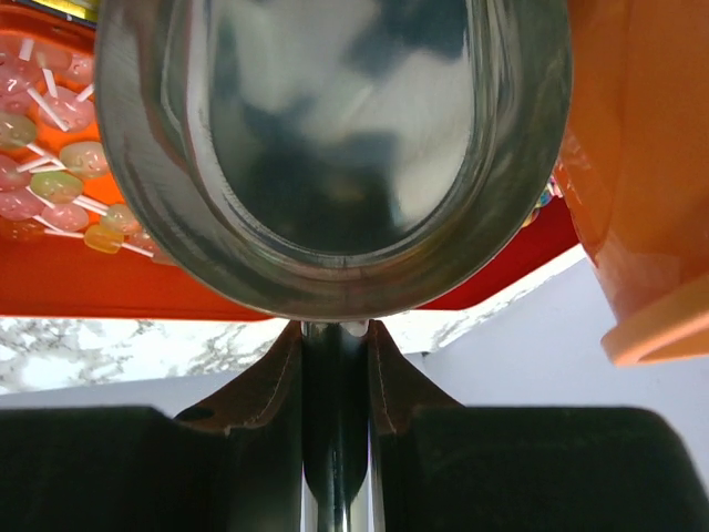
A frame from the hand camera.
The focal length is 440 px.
Query: Tell me how far into the scene the spot at pixel (x=440, y=280) sits, measured from the camera. Report lengths in cm. Use a full sentence.
Result: The spot at pixel (x=440, y=280) appears at a camera distance of 11.0 centimetres.
Query: What depth would a depth sensor at the camera report for the spot at pixel (x=1, y=202)? Report lengths in cm. Use a full sentence.
Result: The depth of the spot at pixel (x=1, y=202) is 22.5 centimetres.
Query: What depth would a depth sensor at the camera report for the spot at pixel (x=235, y=409)? Report lengths in cm. Use a full sentence.
Result: The spot at pixel (x=235, y=409) is at a depth of 7.5 centimetres.
Query: Check if the spot at pixel (x=505, y=287) is closer to camera than the spot at pixel (x=651, y=80). Reply YES or NO.
Result: NO
Query: depth from camera for the spot at pixel (x=463, y=69)
Report lengths in cm. Use a full sentence.
Result: From where the picture was taken, the spot at pixel (x=463, y=69) is about 10.7 centimetres away.
Query: Please give distance of the spot at pixel (x=463, y=69) from the spot at pixel (x=235, y=409). Report lengths in cm. Use a full sentence.
Result: The spot at pixel (x=463, y=69) and the spot at pixel (x=235, y=409) are 9.3 centimetres apart.
Query: Tell me if the spot at pixel (x=243, y=211) is nearer to the camera than 20 centimetres. Reply YES or NO.
Result: YES
